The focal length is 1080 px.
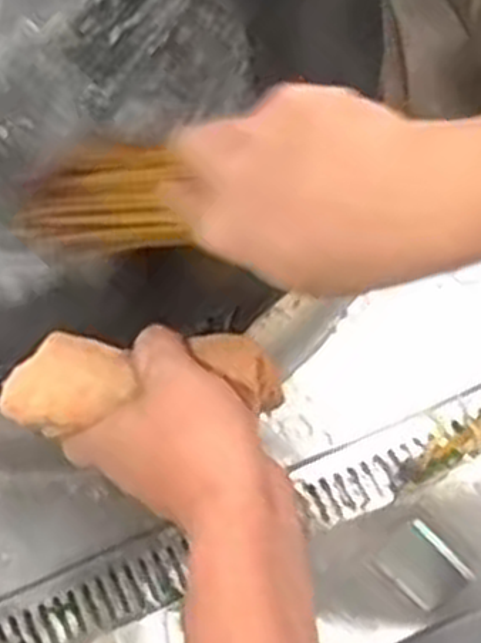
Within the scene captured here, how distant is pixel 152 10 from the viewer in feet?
2.462

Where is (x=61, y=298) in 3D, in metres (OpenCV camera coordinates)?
(-0.109, -0.014, 0.656)

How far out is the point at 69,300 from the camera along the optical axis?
65.8cm

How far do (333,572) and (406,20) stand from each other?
0.480m

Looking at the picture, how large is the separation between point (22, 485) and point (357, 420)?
0.822 feet

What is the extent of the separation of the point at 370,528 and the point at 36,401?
11.15 inches

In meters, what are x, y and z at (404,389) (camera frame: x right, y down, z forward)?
(0.122, 0.050, 0.826)

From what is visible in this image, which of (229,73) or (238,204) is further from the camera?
(229,73)

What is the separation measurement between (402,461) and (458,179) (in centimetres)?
41.5

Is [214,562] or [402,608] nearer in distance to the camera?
[214,562]

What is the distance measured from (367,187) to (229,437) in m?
0.127

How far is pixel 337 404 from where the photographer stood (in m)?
0.815

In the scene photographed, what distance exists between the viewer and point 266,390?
0.533 m

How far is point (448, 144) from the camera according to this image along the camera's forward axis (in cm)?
42.9

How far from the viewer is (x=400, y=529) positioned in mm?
722

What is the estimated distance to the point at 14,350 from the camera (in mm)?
630

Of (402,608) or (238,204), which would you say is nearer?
(238,204)

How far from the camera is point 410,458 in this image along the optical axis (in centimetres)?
80.7

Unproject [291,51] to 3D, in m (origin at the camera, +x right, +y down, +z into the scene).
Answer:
(0.031, -0.170, 0.683)

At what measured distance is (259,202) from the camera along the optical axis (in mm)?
455

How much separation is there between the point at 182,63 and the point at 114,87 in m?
0.051
